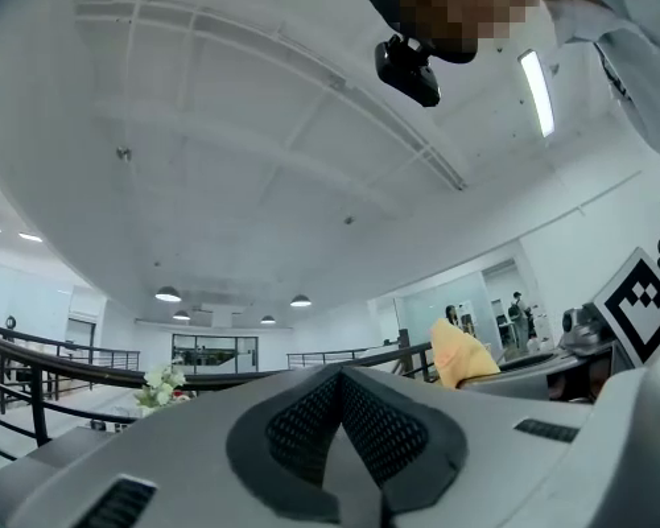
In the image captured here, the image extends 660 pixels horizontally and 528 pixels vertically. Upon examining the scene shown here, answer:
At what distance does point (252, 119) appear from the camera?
81.79 inches

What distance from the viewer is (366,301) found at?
17.124 ft

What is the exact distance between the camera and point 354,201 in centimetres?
360.7

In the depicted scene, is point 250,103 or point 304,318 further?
point 304,318

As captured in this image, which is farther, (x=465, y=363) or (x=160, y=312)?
(x=160, y=312)

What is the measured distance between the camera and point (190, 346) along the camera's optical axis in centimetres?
579.8

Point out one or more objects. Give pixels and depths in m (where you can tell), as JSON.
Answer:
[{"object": "cloth", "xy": [461, 357], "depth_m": 0.143}, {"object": "flowers", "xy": [161, 384]}]

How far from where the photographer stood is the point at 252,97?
181.6 cm

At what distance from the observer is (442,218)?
3344 millimetres

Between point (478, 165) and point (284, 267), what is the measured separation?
5089 mm

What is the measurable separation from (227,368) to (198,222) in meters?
5.076

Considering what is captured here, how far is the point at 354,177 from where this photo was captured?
10.174ft

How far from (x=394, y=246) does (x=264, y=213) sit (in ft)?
9.030

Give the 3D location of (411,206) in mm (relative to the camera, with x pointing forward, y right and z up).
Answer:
(3860, 1680, 1204)

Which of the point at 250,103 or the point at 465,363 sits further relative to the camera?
the point at 250,103

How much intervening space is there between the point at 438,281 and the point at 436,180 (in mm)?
2789

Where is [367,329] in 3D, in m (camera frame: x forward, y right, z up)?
(5.090, 0.990, -1.748)

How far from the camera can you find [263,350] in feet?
21.653
